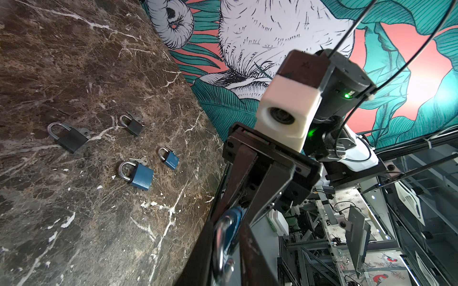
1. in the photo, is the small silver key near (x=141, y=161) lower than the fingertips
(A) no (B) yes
A
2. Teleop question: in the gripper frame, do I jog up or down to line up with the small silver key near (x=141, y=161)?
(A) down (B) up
A
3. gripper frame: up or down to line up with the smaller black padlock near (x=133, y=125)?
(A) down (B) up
A
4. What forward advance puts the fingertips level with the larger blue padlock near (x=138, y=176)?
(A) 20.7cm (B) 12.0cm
A
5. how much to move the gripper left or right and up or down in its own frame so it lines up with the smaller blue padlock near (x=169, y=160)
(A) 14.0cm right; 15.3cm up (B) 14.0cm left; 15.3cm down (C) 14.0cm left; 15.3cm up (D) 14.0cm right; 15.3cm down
B
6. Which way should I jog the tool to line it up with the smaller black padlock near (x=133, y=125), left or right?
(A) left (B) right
A
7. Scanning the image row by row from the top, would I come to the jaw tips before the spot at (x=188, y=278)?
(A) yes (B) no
A
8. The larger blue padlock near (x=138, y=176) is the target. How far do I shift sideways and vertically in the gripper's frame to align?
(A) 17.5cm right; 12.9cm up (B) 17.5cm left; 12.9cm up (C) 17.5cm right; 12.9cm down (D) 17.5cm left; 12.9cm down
D
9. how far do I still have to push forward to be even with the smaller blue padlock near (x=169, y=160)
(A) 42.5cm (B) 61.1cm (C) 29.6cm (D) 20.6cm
C
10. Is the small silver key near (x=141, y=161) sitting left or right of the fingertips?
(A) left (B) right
A
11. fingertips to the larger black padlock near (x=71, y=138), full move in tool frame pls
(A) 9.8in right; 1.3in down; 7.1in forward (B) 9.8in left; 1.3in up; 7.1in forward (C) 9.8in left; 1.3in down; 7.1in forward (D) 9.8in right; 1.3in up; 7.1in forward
C
